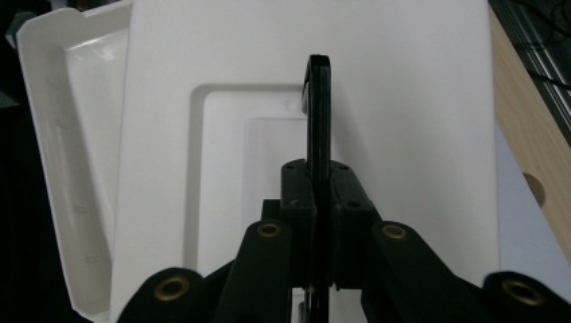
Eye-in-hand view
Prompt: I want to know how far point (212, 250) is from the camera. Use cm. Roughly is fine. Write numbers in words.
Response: Fourteen centimetres.

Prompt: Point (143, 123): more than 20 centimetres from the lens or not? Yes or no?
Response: No.

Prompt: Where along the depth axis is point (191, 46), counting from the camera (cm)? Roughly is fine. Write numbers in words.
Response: Fifteen centimetres.

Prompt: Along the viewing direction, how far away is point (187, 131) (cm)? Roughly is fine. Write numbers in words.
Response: Fourteen centimetres.

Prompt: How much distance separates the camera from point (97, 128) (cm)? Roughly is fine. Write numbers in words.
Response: Thirty-five centimetres.

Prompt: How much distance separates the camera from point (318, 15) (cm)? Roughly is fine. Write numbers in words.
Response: Fifteen centimetres.

